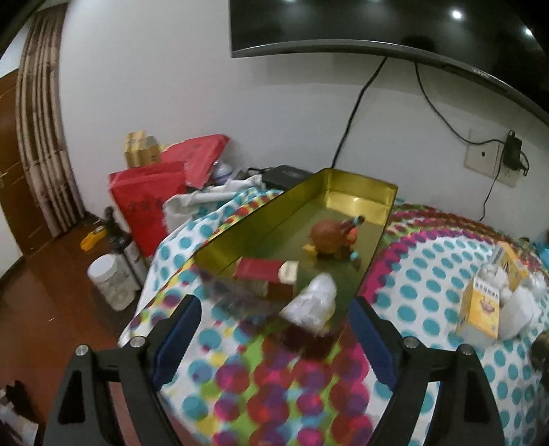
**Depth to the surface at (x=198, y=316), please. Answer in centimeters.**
9.9 centimeters

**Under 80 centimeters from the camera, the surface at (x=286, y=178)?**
yes

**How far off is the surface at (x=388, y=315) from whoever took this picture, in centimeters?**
19.5 centimeters

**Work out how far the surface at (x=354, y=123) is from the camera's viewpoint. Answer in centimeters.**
41.5 centimeters

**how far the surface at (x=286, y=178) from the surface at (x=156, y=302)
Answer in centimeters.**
34.9 centimeters

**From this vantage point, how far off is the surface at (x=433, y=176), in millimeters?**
379 millimeters

